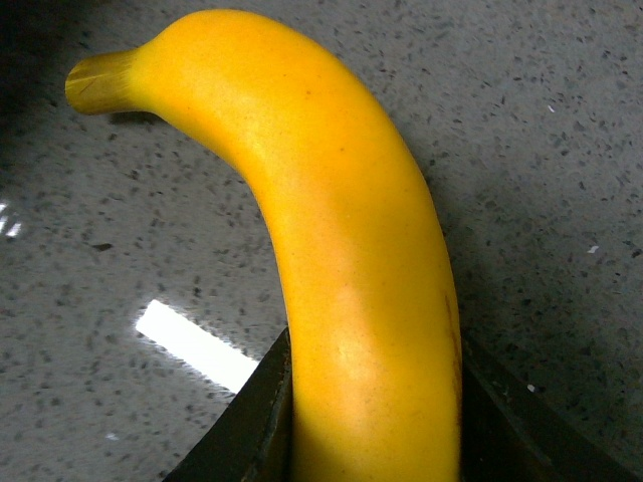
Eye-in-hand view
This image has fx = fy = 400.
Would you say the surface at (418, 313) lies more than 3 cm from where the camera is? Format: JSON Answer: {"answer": true}
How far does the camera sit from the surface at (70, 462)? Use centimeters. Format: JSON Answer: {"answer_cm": 11.2}
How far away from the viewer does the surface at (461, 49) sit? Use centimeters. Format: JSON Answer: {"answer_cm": 13.0}
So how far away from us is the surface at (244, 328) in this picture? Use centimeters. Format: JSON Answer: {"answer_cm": 11.7}
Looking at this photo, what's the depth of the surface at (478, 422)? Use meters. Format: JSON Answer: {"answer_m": 0.074}
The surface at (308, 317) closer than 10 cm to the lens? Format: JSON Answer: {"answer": true}
